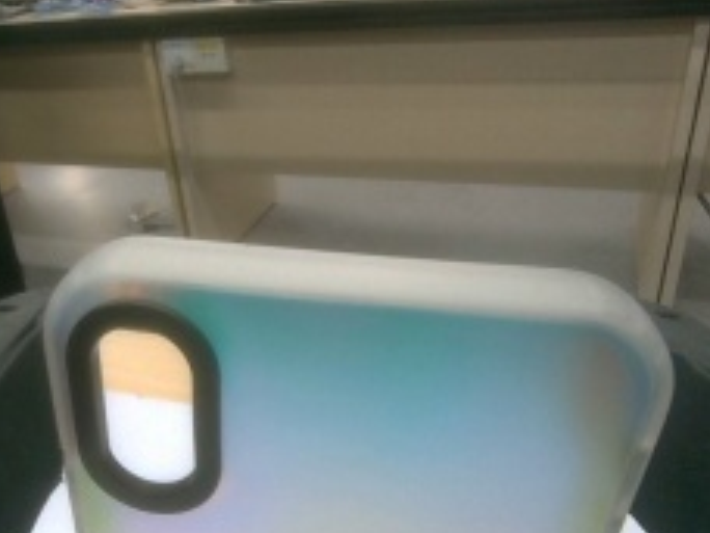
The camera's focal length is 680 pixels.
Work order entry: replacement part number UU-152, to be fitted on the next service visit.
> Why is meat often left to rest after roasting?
Resting lets the juices settle back through the meat so that it stays moist when cut.
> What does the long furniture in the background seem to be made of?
It seems to be made of wood or wood-look panels.
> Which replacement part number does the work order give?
The work order gives part number UU-152.
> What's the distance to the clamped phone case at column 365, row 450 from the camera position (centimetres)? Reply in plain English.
Depth: 7.8 centimetres.
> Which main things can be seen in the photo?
A phone case, a desk and the floor
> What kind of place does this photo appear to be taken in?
An office or workroom
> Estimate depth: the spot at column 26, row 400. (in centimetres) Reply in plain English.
Somewhere near 7.8 centimetres.
